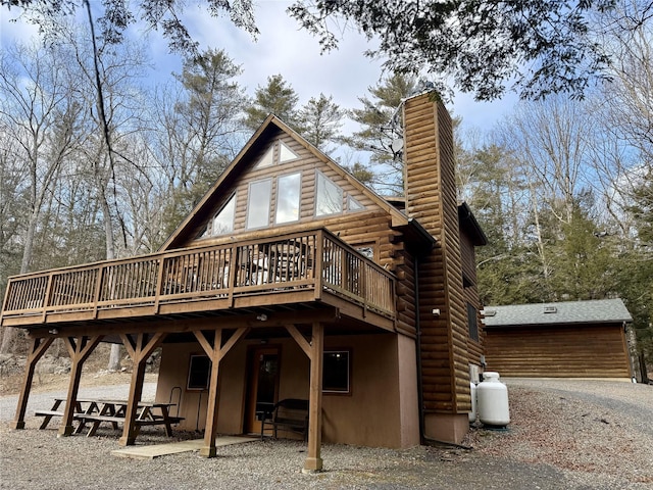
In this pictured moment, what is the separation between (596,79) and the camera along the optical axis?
5.43 meters

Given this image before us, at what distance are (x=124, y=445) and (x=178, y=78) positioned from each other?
18.6 metres

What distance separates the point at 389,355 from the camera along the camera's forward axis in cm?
870

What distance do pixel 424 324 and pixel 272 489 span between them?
5.47m

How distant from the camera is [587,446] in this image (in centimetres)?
847

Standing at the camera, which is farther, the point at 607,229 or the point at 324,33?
the point at 607,229

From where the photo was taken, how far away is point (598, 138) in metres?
24.2

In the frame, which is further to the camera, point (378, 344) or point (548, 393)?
point (548, 393)

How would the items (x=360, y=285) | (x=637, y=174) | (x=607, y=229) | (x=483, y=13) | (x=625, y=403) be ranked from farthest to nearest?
(x=607, y=229) > (x=637, y=174) > (x=625, y=403) > (x=360, y=285) > (x=483, y=13)

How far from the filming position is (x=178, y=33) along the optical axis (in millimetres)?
5684

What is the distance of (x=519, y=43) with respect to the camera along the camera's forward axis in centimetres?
547

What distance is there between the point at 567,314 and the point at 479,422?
10.5m

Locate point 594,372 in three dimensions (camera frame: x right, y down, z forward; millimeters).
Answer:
(10996, 5215, 18344)

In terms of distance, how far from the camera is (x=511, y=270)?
85.0 ft

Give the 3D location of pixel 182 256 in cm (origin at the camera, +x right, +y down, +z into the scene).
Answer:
(-266, 22, 822)

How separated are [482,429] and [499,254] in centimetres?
1879

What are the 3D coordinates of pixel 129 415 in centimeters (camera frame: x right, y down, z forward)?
(-365, 316, 825)

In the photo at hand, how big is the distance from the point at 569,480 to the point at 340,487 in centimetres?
338

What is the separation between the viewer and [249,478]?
5.76 metres

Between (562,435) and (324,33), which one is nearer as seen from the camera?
(324,33)

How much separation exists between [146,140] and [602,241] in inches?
946

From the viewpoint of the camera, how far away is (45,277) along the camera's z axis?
985cm

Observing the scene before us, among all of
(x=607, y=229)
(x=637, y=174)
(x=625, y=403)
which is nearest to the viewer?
(x=625, y=403)
